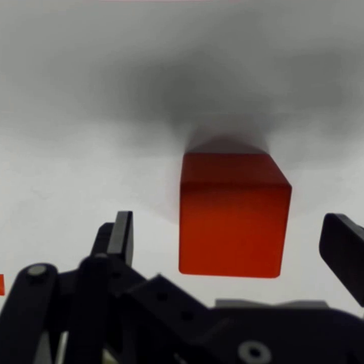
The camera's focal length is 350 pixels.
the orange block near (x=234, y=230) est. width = 49 mm
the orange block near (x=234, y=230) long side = 76 mm
